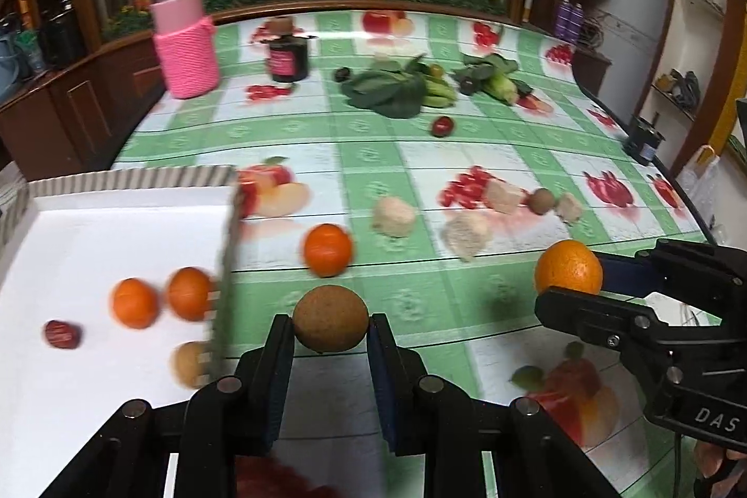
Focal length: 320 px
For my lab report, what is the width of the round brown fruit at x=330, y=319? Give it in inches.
1.1 inches
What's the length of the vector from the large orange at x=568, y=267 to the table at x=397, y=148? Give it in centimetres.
21.3 centimetres
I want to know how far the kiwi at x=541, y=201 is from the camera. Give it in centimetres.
22.7 centimetres
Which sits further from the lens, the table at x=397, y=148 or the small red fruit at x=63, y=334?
the table
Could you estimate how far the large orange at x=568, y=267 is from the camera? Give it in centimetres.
10.6 centimetres
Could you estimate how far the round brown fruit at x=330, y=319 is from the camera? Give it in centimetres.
11.0 centimetres
